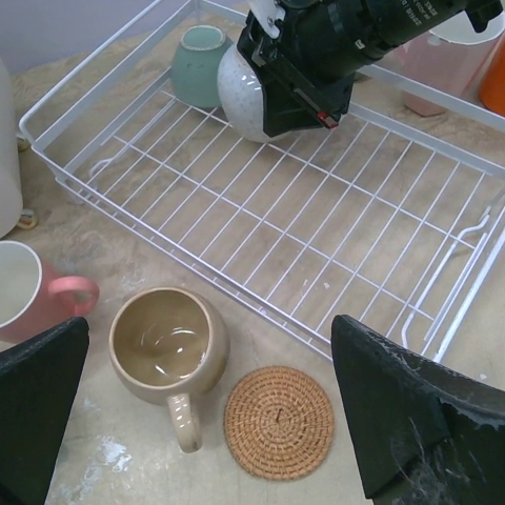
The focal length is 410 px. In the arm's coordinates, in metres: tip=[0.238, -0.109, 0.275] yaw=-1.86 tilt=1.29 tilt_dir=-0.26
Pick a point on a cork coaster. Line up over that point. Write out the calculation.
Cork coaster: at (279, 415)
Spot straight below the gripper: (251, 406)
Error right in the image ≈ 0.026 m
Error up in the image ≈ -0.008 m
Image right, in the arm's axes = (cos(yaw), sin(yaw)) = (cos(-1.86), sin(-1.86)) = (-0.285, -0.958)
Image up, in the arm's axes = (-sin(yaw), cos(yaw)) = (0.958, -0.285)
Move = error right · image right + error up · image up = 0.026 · (-0.285, -0.958) + (-0.008) · (0.958, -0.285) = (-0.015, -0.023) m
Goal = tip + move = (0.238, -0.109) + (-0.015, -0.023) = (0.223, -0.132) m
Length of the move = √((-0.015)² + (-0.023)²) = 0.027 m
Lined up before the move (within 0.02 m)? 0.027 ≥ 0.02, so no
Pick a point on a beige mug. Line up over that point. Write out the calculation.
Beige mug: at (168, 339)
Spot straight below the gripper: (251, 406)
Error right in the image ≈ -0.076 m
Error up in the image ≈ 0.061 m
Image right, in the arm's axes = (cos(yaw), sin(yaw)) = (cos(-1.86), sin(-1.86)) = (-0.285, -0.958)
Image up, in the arm's axes = (-sin(yaw), cos(yaw)) = (0.958, -0.285)
Move = error right · image right + error up · image up = -0.076 · (-0.285, -0.958) + 0.061 · (0.958, -0.285) = (0.080, 0.055) m
Goal = tip + move = (0.238, -0.109) + (0.080, 0.055) = (0.318, -0.054) m
Length of the move = √(0.080² + 0.055²) = 0.097 m
Lined up before the move (within 0.02 m)? 0.097 ≥ 0.02, so no
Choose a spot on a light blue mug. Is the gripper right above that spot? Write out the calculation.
Light blue mug: at (203, 44)
Spot straight below the gripper: (251, 406)
Error right in the image ≈ -0.033 m
Error up in the image ≈ 0.354 m
Image right, in the arm's axes = (cos(yaw), sin(yaw)) = (cos(-1.86), sin(-1.86)) = (-0.285, -0.958)
Image up, in the arm's axes = (-sin(yaw), cos(yaw)) = (0.958, -0.285)
Move = error right · image right + error up · image up = -0.033 · (-0.285, -0.958) + 0.354 · (0.958, -0.285) = (0.349, -0.069) m
Goal = tip + move = (0.238, -0.109) + (0.349, -0.069) = (0.587, -0.178) m
Length of the move = √(0.349² + (-0.069)²) = 0.356 m
Lined up (within 0.02 m)? 0.356 ≥ 0.02, so no
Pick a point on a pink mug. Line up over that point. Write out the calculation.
Pink mug: at (7, 295)
Spot straight below the gripper: (251, 406)
Error right in the image ≈ -0.231 m
Error up in the image ≈ 0.099 m
Image right, in the arm's axes = (cos(yaw), sin(yaw)) = (cos(-1.86), sin(-1.86)) = (-0.285, -0.958)
Image up, in the arm's axes = (-sin(yaw), cos(yaw)) = (0.958, -0.285)
Move = error right · image right + error up · image up = -0.231 · (-0.285, -0.958) + 0.099 · (0.958, -0.285) = (0.161, 0.193) m
Goal = tip + move = (0.238, -0.109) + (0.161, 0.193) = (0.399, 0.084) m
Length of the move = √(0.161² + 0.193²) = 0.251 m
Lined up before the move (within 0.02 m)? 0.251 ≥ 0.02, so no
